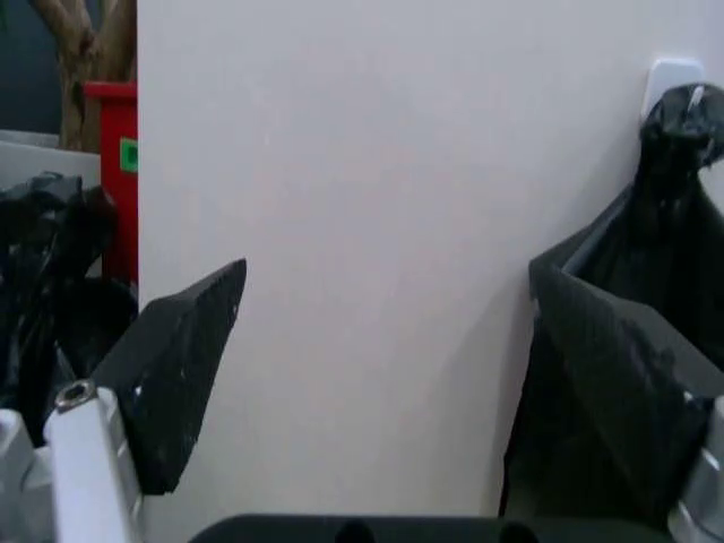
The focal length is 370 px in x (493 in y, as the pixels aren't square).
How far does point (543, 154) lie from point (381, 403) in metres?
0.29

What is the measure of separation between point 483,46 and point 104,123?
589 millimetres

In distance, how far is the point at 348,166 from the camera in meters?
0.43

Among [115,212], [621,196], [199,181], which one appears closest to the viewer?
[621,196]

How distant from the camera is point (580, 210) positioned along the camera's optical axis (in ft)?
1.35

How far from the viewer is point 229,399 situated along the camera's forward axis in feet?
1.61

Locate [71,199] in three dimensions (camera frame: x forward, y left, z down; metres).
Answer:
(0.468, 0.372, -0.075)

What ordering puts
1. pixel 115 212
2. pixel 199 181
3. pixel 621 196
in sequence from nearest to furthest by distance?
pixel 621 196
pixel 199 181
pixel 115 212

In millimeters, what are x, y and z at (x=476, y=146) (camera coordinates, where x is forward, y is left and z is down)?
(412, -131, -110)

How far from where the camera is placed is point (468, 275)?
43.5 centimetres

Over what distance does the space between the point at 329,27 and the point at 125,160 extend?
404 mm

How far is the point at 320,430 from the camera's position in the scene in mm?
483

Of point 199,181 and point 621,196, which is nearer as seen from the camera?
point 621,196

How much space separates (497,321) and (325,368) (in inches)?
8.51

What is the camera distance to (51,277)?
0.45 meters

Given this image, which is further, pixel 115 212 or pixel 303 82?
pixel 115 212

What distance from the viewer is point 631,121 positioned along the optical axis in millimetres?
393

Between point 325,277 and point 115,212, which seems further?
point 115,212

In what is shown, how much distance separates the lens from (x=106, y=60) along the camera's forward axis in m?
0.75

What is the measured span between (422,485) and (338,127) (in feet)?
1.17

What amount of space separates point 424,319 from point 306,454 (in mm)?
210

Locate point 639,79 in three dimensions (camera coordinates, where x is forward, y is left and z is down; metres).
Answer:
(0.386, -0.296, -0.157)

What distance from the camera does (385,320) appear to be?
1.487ft
